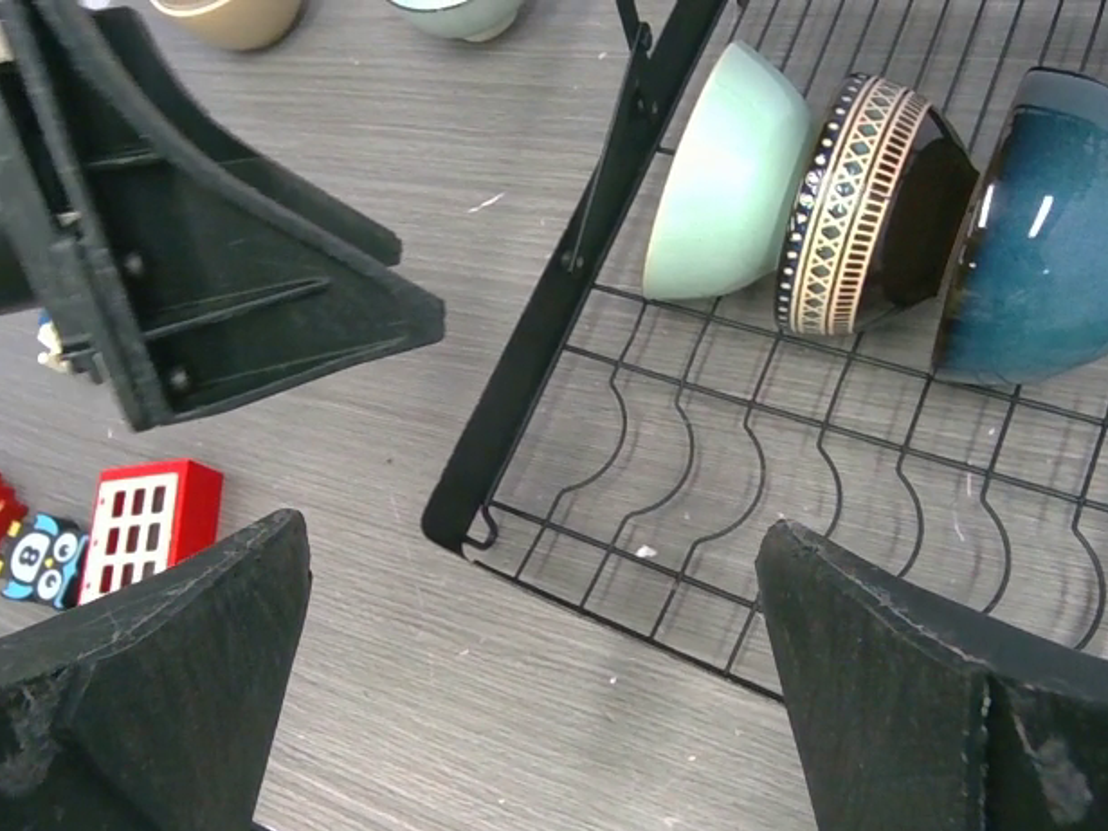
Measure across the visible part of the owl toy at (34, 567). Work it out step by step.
Actual size: about 5.2 cm
Edge pixels: (28, 599), (46, 514)
Apparent size = sqrt((46 - 28)^2 + (599 - 514)^2) = 87 px
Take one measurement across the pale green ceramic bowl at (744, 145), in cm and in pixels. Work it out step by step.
Actual size: about 10.2 cm
Edge pixels: (699, 299), (767, 61)
Apparent size = sqrt((767 - 699)^2 + (299 - 61)^2) = 248 px
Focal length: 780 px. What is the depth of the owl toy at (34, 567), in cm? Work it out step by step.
Depth = focal length * actual size / apparent size = 780 * 5.2 / 87 = 46.6 cm
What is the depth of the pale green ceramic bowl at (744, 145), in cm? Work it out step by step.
Depth = focal length * actual size / apparent size = 780 * 10.2 / 248 = 32.1 cm
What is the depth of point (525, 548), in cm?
40.2
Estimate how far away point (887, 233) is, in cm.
29.6
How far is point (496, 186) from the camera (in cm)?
48.5
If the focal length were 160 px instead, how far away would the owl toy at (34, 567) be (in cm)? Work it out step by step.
Depth = focal length * actual size / apparent size = 160 * 5.2 / 87 = 9.6 cm
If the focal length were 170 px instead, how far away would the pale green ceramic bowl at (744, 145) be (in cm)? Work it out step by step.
Depth = focal length * actual size / apparent size = 170 * 10.2 / 248 = 7.0 cm
